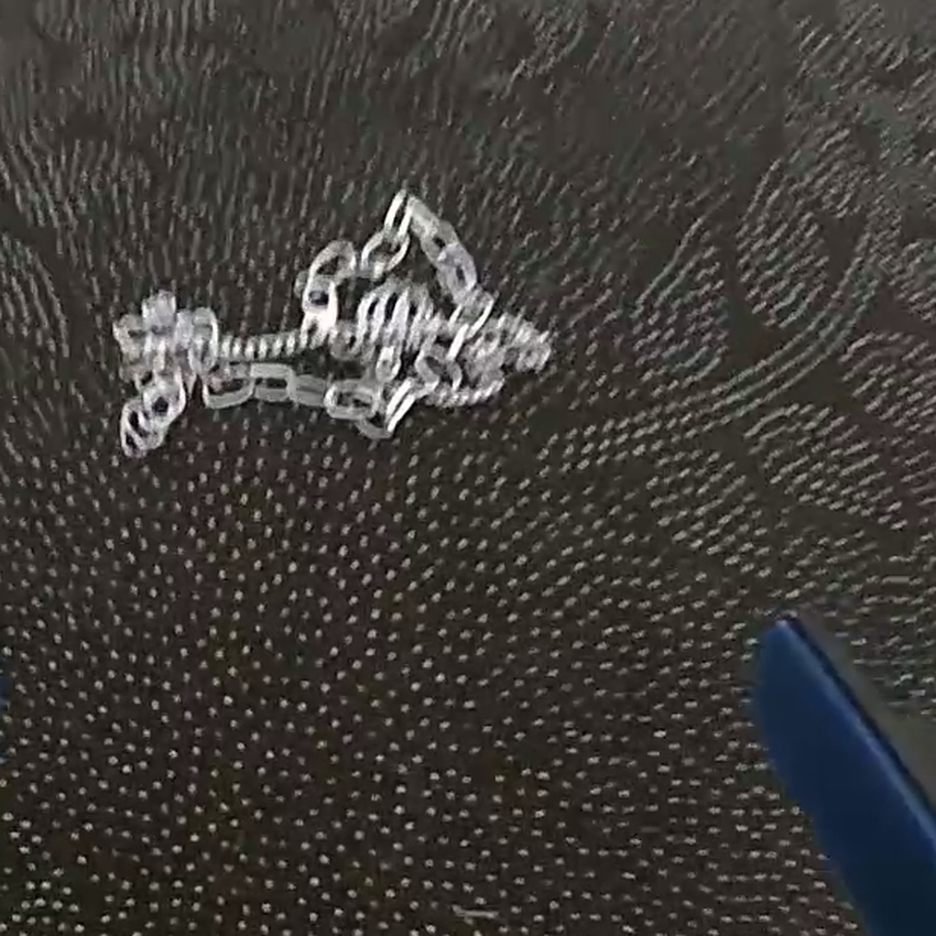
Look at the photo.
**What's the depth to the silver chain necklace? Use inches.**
About 5.9 inches

